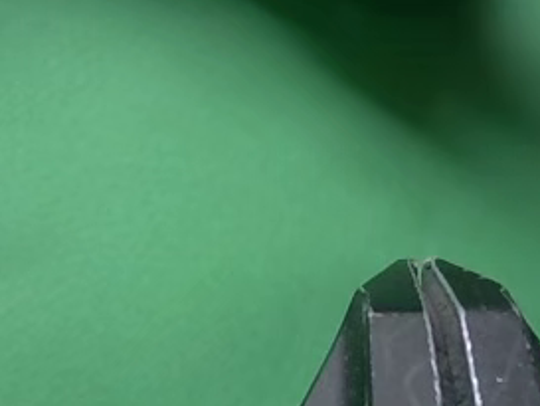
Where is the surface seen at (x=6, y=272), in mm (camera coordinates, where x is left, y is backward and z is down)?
(32, -98, 9)

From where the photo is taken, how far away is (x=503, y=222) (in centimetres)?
12.5

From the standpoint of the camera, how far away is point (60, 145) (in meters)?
0.11

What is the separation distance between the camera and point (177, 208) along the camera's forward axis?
0.11 metres

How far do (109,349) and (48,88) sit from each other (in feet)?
0.13

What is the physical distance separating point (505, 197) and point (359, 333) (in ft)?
0.21

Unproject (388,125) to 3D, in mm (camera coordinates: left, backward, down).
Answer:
(-20, -128, -13)

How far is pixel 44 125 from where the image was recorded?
0.11 metres

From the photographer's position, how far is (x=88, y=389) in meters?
0.09

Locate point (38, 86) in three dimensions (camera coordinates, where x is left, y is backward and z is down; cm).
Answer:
(3.2, -11.3, -1.6)

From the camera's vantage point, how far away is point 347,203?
0.12m

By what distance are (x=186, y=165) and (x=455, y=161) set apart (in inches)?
1.80

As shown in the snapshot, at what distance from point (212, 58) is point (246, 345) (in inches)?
1.84

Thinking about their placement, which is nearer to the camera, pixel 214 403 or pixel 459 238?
pixel 214 403

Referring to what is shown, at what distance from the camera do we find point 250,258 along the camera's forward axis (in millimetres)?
107

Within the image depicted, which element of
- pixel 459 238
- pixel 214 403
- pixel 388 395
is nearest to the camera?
pixel 388 395

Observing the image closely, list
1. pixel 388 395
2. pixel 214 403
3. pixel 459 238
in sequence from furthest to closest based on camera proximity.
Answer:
pixel 459 238
pixel 214 403
pixel 388 395

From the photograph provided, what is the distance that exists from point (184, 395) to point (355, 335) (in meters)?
0.03

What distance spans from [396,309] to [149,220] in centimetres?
4.4

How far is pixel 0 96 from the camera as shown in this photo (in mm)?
111

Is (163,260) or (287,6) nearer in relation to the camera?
(163,260)

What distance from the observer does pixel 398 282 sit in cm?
8.0
